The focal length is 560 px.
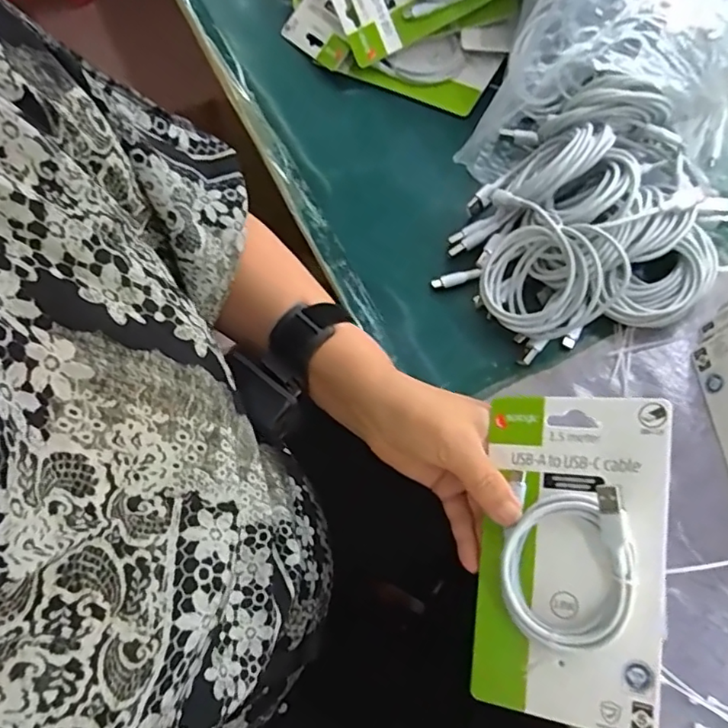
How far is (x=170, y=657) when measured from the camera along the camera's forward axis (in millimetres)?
224

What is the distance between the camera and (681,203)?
41.9 centimetres

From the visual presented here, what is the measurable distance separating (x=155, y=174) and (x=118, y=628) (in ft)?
0.792

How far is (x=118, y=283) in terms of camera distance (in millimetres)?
250

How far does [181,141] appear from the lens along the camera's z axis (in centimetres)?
39.2

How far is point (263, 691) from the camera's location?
406 mm

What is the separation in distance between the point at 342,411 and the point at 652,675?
0.236 metres

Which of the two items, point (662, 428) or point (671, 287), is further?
point (671, 287)

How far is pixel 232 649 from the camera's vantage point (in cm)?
29.7

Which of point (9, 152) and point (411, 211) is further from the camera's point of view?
point (411, 211)

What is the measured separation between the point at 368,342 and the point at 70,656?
0.800ft

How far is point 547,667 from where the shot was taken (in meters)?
0.292

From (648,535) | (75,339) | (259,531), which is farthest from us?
(259,531)

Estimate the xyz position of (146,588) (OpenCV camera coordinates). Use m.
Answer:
(-0.092, 0.097, 0.236)

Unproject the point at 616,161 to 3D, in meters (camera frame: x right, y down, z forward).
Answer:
(0.187, -0.146, 0.424)

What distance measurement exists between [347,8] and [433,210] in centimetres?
23.6

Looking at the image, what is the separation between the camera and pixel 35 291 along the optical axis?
22.5 cm

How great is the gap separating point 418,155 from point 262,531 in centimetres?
37.9

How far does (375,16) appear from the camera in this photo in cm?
58.5

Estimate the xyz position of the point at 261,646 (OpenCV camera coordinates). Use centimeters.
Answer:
(-5.8, 16.3, 30.9)

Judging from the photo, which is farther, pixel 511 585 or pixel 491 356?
pixel 491 356

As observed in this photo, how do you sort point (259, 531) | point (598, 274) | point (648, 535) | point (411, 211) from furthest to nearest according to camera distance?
point (411, 211) → point (598, 274) → point (259, 531) → point (648, 535)
